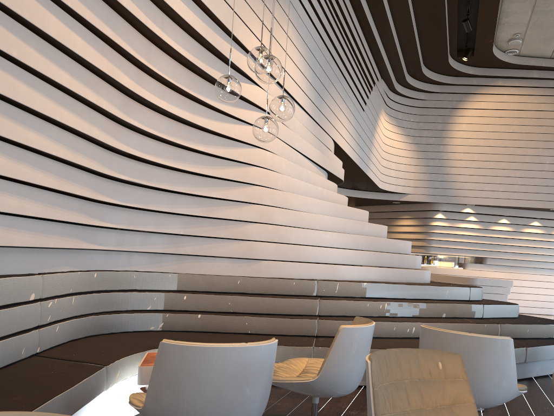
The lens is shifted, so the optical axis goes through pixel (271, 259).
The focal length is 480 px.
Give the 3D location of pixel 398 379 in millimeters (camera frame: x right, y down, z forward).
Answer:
(559, 527, 2090)

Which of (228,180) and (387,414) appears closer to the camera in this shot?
(387,414)

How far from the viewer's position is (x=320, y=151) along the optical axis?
640 cm

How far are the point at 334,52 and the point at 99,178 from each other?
4.55m

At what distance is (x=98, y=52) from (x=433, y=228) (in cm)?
1090

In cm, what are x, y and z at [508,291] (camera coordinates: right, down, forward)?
(588, 79, 1181)

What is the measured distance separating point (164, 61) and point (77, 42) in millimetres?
857

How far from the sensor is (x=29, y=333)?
9.91ft

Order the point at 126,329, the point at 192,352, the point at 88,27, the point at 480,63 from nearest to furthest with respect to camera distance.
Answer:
the point at 192,352 → the point at 88,27 → the point at 126,329 → the point at 480,63

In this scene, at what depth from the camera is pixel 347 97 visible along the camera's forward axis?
301 inches

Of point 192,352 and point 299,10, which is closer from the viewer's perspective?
point 192,352

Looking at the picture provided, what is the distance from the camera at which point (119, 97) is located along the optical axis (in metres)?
3.19

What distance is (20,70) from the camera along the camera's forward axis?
7.73ft

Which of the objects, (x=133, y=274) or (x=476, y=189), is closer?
(x=133, y=274)

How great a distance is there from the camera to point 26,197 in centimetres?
270

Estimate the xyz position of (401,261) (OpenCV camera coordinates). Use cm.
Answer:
(163, 2, 596)

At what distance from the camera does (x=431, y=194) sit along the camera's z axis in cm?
1188

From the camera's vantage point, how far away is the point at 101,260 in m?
3.94

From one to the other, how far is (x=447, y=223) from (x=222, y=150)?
30.9ft

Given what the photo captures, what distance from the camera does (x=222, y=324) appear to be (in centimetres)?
442

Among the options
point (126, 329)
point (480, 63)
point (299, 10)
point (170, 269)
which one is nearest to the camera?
point (126, 329)

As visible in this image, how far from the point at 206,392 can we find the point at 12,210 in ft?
5.00

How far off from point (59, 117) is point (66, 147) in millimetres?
233
